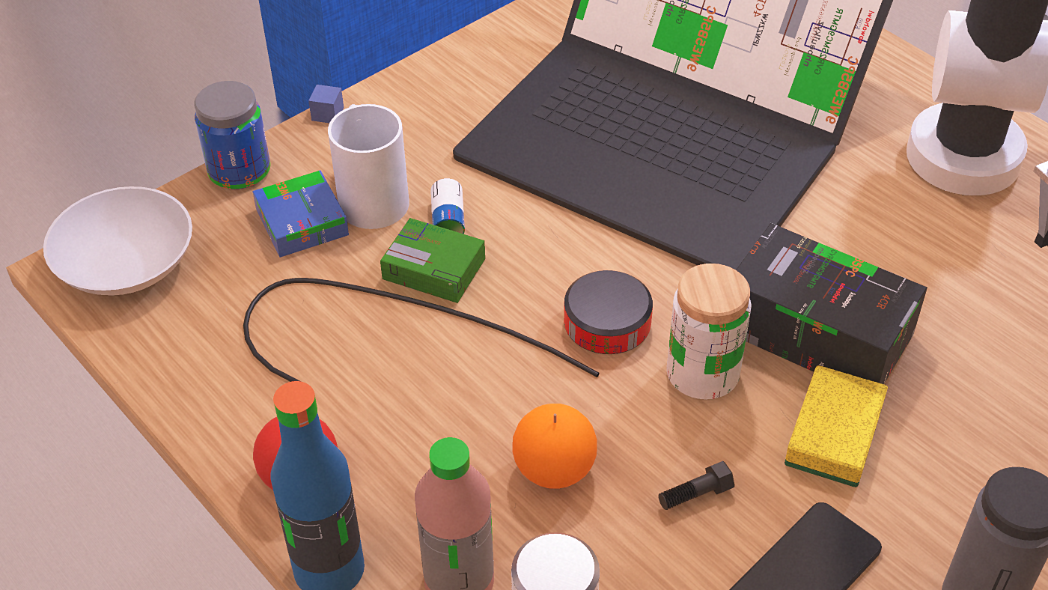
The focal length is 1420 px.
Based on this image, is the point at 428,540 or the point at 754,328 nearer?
the point at 428,540

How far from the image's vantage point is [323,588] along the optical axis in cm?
116.6

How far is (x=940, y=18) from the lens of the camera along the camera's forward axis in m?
2.90

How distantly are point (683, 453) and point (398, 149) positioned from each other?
42.0cm

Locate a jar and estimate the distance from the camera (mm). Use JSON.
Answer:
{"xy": [708, 331], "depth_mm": 1241}

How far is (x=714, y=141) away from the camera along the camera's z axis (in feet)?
5.06

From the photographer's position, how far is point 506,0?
2.67m

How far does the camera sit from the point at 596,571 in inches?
41.57

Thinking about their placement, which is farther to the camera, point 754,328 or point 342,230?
point 342,230

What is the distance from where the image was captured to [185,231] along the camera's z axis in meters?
1.43

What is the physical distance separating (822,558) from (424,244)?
498 mm

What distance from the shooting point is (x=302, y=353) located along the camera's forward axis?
1360mm

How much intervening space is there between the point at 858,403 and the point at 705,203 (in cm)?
30.1

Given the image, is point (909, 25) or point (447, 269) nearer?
point (447, 269)

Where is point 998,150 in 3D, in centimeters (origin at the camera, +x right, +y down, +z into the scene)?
(50.1, -15.2, 149.5)

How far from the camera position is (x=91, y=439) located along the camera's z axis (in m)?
2.19

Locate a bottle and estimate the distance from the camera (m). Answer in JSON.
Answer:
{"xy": [314, 496], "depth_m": 1.075}

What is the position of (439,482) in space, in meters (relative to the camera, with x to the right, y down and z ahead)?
(-0.064, 0.141, 1.067)

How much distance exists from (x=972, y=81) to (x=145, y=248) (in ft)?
2.79
